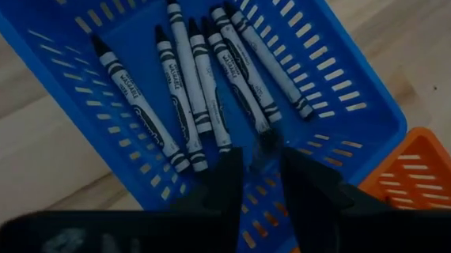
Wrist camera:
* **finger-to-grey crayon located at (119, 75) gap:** 3.7in
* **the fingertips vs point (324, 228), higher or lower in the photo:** higher
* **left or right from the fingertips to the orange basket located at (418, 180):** right
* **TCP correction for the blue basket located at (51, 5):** 3.7in left and 2.5in up
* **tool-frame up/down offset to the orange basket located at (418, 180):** 1.2in down
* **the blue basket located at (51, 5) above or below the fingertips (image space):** above
